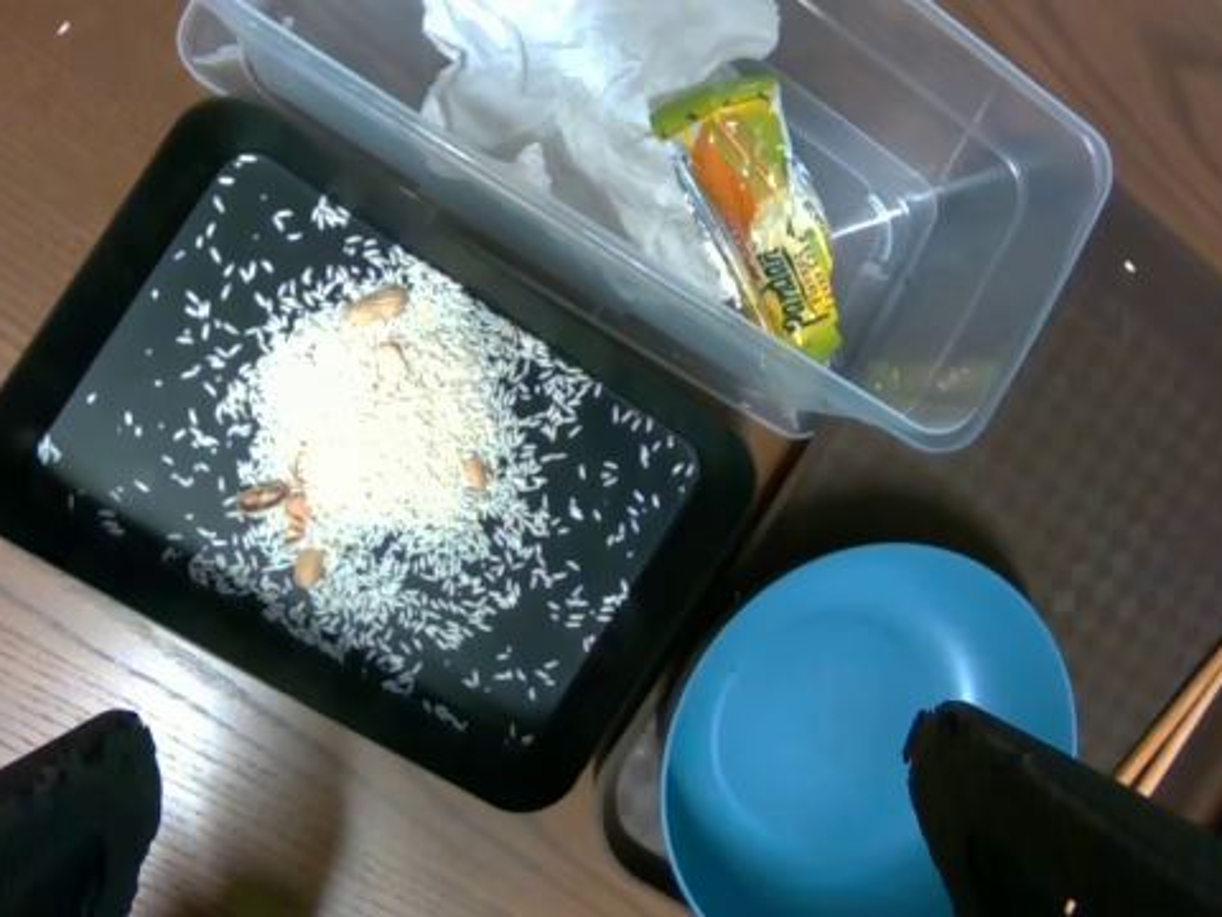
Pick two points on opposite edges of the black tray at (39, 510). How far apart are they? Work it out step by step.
True span ≈ 29.8 cm
Opposite edges: (75, 281), (673, 640)
Apparent span = √((673 - 75)² + (640 - 281)²) = 697 px
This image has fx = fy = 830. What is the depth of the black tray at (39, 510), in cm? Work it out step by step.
Depth = focal length · true span / apparent span = 830 · 29.8 / 697 = 35.5 cm
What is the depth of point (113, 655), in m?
0.349
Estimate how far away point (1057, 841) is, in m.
0.071
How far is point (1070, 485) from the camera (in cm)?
42.5
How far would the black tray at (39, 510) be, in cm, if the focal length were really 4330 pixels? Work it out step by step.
Depth = focal length · true span / apparent span = 4330 · 29.8 / 697 = 185.1 cm
